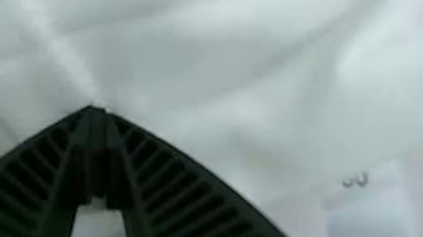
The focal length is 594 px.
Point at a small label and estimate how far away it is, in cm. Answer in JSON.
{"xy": [365, 208], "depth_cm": 12.6}
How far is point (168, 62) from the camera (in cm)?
12.6
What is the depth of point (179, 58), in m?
0.125
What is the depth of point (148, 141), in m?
0.110
